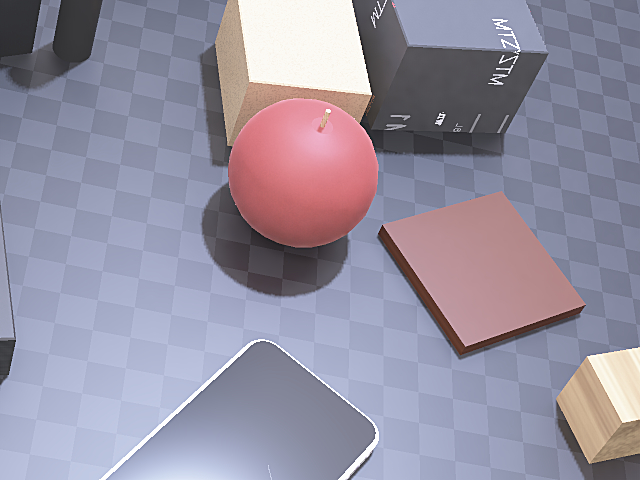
Operator: Where along the depth axis is pixel [206, 410], counting from the camera, in metres? Leave out the unit.
Robot: 0.622
Operator: Give the depth of pixel [242, 431] relative to the camera. Answer in metres. Leave out the unit.
Robot: 0.620
Operator: Need depth of the tile seen at [481, 271] from the camera. Answer in metres. Leave out the unit.
Robot: 0.721
